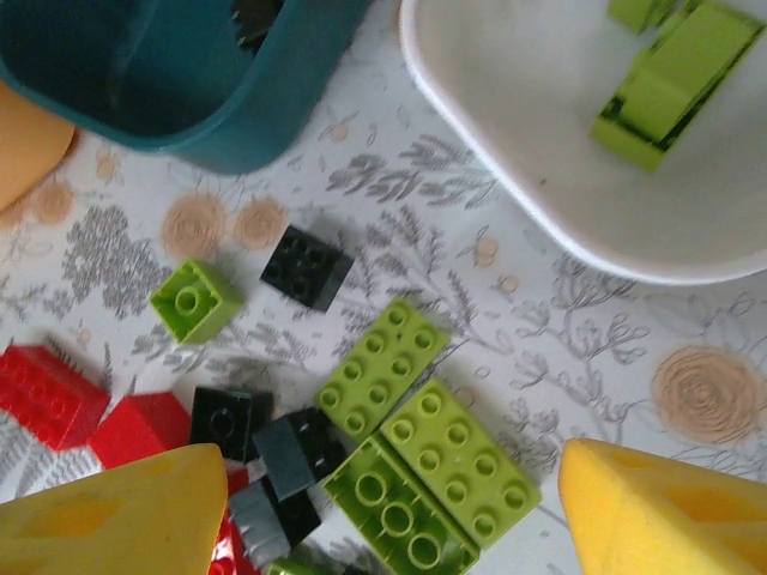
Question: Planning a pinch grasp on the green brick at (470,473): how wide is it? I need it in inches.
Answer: 1.3 inches

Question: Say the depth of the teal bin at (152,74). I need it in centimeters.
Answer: 27.8 centimeters

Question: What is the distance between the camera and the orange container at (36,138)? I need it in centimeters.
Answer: 26.1 centimeters

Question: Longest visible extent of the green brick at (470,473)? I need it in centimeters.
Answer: 6.3 centimeters

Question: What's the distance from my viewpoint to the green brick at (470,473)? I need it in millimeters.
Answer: 188 millimeters

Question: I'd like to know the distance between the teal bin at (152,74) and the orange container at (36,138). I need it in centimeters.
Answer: 7.4 centimeters

